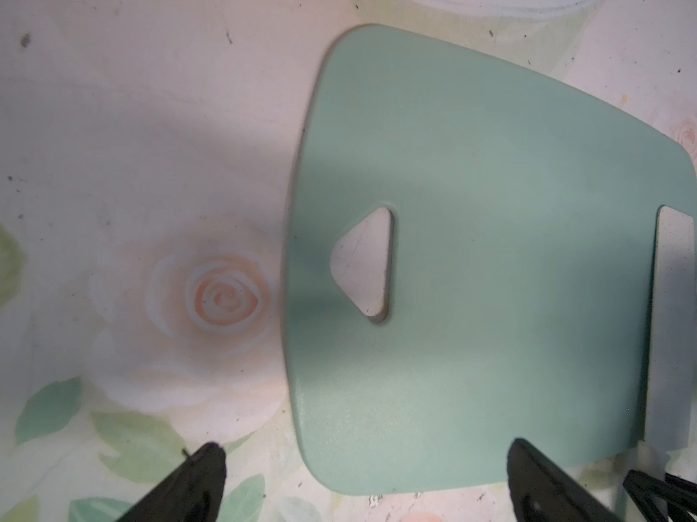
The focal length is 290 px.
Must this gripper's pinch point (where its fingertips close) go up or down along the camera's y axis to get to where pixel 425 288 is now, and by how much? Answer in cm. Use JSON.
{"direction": "up", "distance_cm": 3.9}

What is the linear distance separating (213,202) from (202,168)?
14 mm

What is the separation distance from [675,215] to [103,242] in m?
0.381

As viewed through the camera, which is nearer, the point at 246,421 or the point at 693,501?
the point at 246,421

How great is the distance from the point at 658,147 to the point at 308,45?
0.276 m

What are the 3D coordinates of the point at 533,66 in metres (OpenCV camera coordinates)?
(0.119, -0.116, 0.184)

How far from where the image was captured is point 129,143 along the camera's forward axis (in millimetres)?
125

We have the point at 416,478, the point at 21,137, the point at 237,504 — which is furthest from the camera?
the point at 416,478

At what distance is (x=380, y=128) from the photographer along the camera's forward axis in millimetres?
154

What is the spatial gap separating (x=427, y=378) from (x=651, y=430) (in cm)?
22.0

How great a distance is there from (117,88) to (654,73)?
349 millimetres

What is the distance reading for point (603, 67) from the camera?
0.202 metres

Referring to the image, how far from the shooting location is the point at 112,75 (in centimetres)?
12.4

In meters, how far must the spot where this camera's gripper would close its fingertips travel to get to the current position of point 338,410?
0.060

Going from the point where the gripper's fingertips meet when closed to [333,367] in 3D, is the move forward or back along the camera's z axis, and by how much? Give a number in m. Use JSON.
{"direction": "forward", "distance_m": 0.055}

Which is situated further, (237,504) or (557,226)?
(557,226)

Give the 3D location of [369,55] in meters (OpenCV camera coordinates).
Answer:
(0.011, -0.098, 0.152)

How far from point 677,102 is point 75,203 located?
0.402 m

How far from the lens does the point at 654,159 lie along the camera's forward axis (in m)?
0.219

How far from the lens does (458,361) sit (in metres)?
0.167

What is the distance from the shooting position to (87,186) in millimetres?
122

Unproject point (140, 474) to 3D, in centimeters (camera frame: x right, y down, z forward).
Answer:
(-8.8, 8.5, 12.7)

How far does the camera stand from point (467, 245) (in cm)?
16.8

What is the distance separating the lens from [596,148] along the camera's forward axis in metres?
0.200

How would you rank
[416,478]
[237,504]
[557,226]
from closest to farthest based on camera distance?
1. [237,504]
2. [416,478]
3. [557,226]

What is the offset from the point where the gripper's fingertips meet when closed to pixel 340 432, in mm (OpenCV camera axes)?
(-10, 29, 56)

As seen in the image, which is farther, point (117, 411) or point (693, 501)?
point (693, 501)
